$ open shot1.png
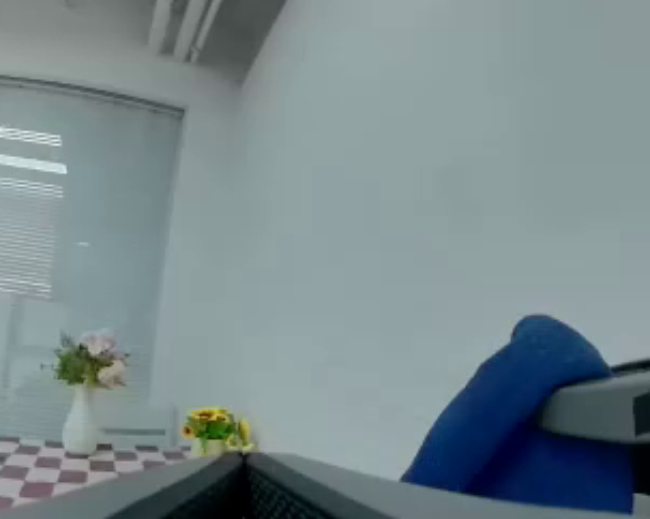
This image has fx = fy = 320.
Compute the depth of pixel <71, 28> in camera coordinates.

131.2cm

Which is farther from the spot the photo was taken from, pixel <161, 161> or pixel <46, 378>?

pixel <161, 161>

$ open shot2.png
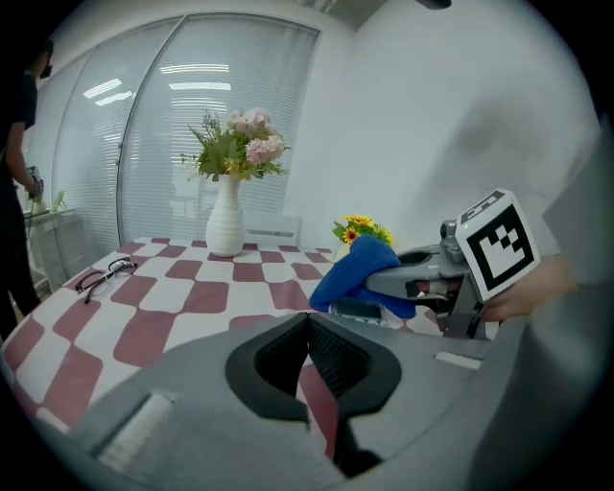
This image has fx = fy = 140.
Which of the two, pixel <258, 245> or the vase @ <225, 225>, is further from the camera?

pixel <258, 245>

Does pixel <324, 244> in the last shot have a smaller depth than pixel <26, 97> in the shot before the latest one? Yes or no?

yes

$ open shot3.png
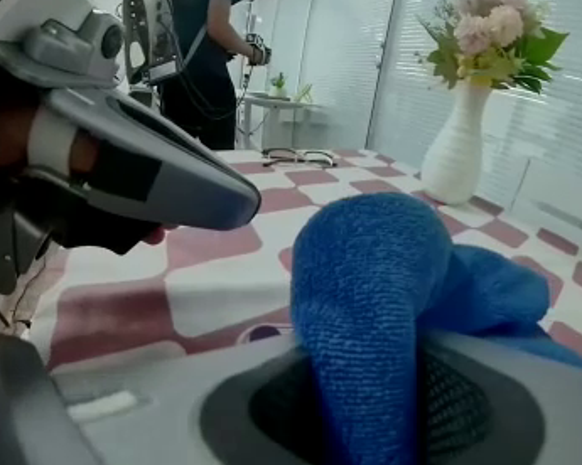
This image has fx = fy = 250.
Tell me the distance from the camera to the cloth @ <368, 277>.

8.3cm

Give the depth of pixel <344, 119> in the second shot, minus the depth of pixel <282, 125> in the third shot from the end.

-43.9cm

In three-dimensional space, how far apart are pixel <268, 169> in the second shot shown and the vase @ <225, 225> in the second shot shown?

16.2cm

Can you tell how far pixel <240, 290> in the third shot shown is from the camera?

19.4cm

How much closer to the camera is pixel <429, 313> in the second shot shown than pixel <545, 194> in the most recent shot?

20.4cm

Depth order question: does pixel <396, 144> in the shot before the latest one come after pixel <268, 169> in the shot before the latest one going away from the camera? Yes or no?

yes

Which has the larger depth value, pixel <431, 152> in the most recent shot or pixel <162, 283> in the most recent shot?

pixel <431, 152> in the most recent shot

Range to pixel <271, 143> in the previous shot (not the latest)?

21.8cm

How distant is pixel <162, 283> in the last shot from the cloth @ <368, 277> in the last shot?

16.8cm

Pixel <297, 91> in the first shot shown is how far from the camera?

107.0cm

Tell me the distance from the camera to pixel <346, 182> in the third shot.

40.6cm

